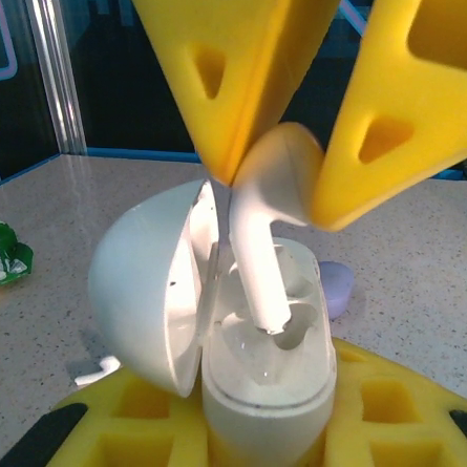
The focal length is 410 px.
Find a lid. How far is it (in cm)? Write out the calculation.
Location: (148, 272)
Edges: (89, 272), (204, 290)
Apparent size = √((204 - 89)² + (290 - 272)²) = 116 px
Physical size ≈ 1.8 cm
Depth = focal length × physical size / apparent size = 410 × 1.8 / 116 = 6.4 cm
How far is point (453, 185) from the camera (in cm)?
60.8
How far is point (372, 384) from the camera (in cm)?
7.0
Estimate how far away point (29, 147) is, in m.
0.72
